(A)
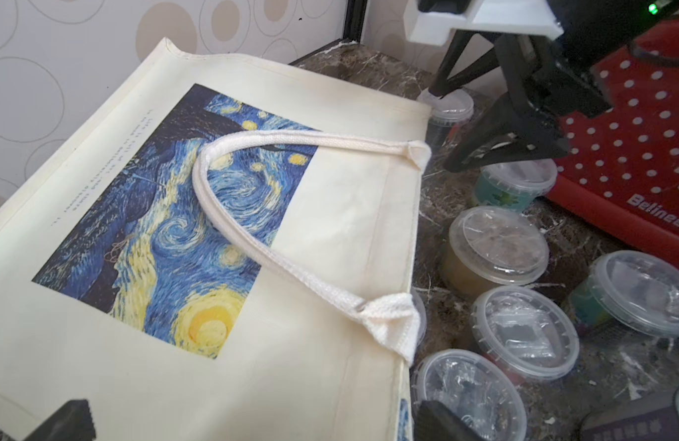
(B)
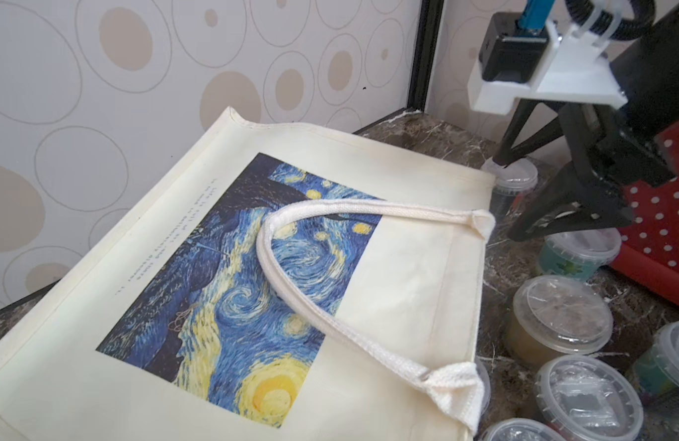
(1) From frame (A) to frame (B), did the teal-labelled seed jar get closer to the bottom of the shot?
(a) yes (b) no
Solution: (a) yes
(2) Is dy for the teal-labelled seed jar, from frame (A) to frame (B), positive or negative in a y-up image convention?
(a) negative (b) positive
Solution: (a) negative
